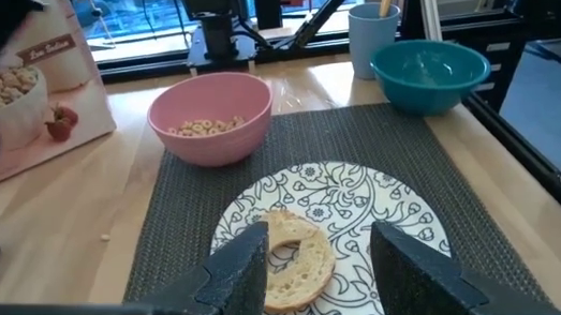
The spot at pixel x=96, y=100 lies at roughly 49.8 centimeters from the camera.
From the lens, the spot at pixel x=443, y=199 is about 36.3 centimeters away.
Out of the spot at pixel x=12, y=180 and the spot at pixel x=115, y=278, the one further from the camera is the spot at pixel x=12, y=180.
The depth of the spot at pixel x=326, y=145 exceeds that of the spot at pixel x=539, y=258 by 15.4 centimeters.
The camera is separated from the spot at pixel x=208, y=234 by 35.6 centimeters.
